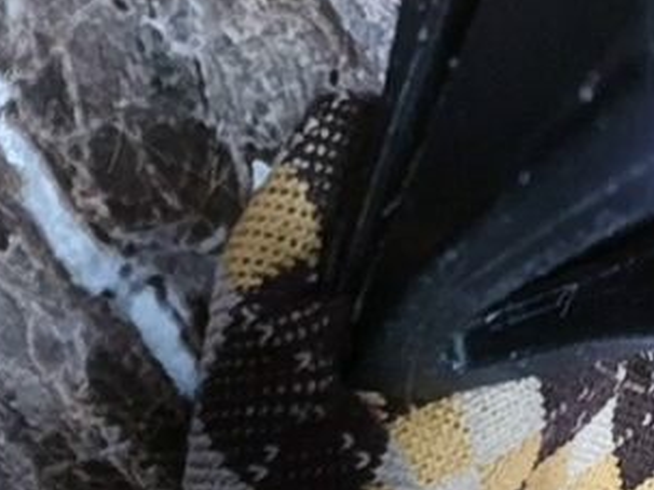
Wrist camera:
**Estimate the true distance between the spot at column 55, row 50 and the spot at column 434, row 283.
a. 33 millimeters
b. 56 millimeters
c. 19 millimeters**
b. 56 millimeters

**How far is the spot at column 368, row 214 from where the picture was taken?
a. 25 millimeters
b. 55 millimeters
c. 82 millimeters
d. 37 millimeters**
c. 82 millimeters

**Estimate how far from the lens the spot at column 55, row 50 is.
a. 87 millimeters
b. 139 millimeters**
a. 87 millimeters

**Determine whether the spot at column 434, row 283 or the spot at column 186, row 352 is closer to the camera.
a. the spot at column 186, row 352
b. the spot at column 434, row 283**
b. the spot at column 434, row 283

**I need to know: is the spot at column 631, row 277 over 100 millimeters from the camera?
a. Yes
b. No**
b. No

